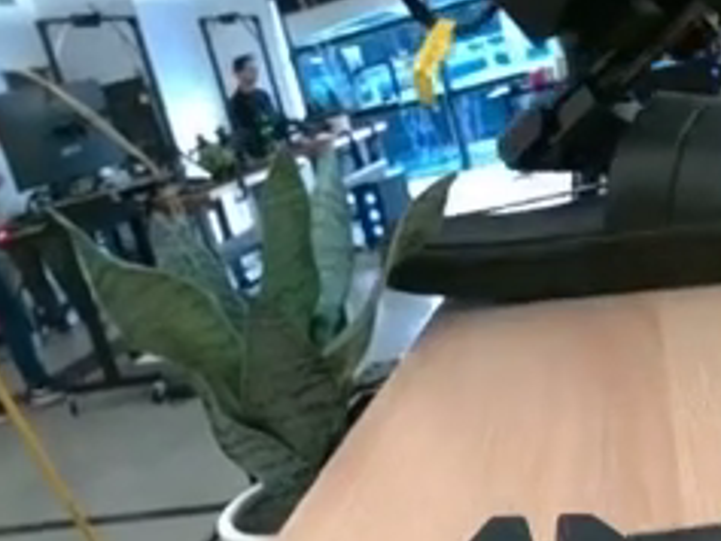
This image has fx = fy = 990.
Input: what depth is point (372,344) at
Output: Approximately 19 in
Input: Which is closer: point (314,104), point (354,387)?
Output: Point (354,387)
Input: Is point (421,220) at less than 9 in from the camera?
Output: No
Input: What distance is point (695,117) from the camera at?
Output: Approximately 16 in
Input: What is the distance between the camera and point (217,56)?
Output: Approximately 197 in
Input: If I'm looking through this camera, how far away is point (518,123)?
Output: Approximately 18 in
